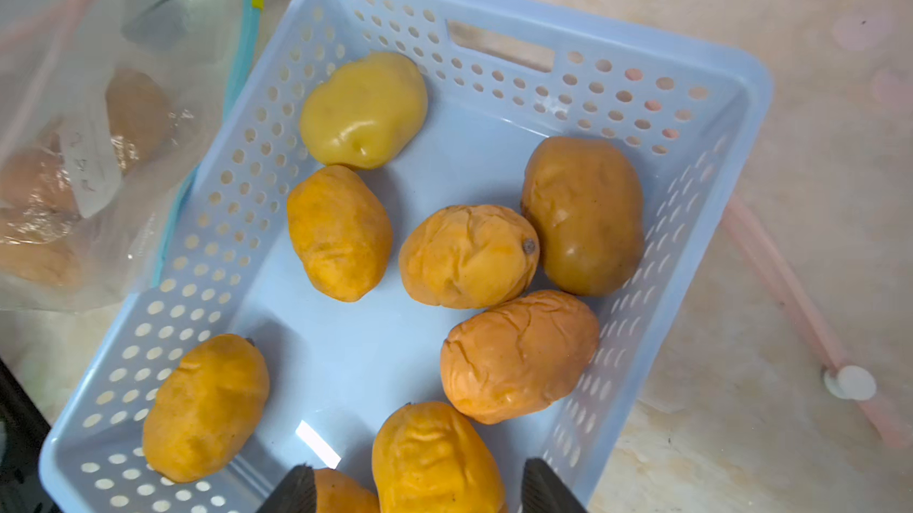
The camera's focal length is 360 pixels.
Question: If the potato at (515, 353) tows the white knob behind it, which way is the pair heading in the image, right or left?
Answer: left

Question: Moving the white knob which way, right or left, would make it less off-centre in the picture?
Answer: left

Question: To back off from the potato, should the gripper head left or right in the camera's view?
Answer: left

